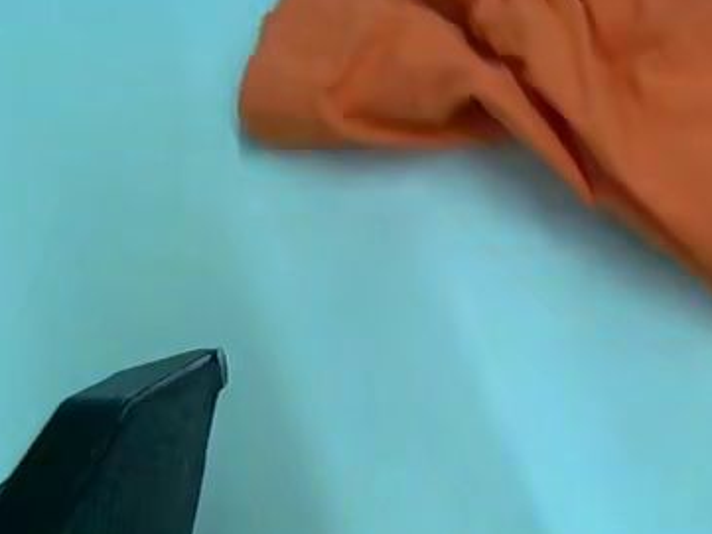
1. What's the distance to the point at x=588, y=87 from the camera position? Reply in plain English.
Around 213 millimetres.
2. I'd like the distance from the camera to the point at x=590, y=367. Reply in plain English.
199 millimetres, roughly.
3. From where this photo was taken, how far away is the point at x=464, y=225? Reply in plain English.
222 millimetres from the camera.
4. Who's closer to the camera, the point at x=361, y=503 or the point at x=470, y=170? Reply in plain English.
Should be the point at x=361, y=503.
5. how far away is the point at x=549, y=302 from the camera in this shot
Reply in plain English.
About 209 millimetres.
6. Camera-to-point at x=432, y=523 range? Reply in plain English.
182 millimetres or so.
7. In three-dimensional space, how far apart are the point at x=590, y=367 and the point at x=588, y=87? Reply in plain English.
The distance is about 78 millimetres.
